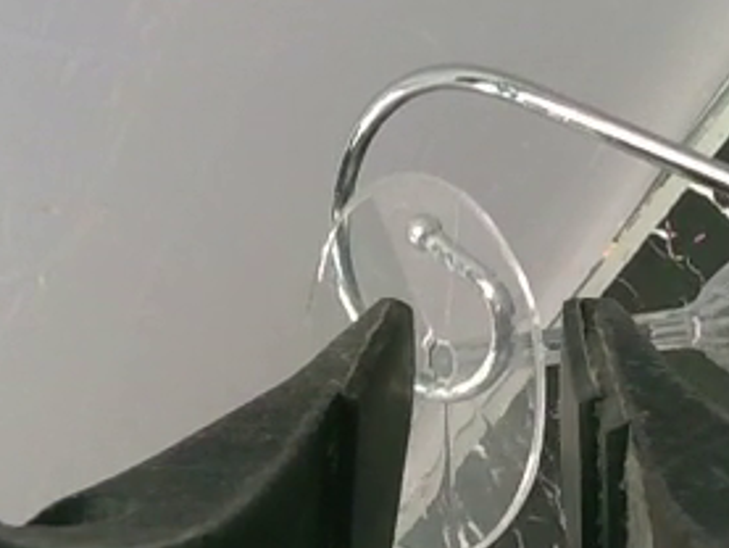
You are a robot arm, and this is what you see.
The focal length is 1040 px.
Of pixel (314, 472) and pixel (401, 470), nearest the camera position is pixel (314, 472).
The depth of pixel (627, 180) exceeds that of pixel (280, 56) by 11.7 centimetres.
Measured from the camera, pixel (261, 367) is 59.3 centimetres away.
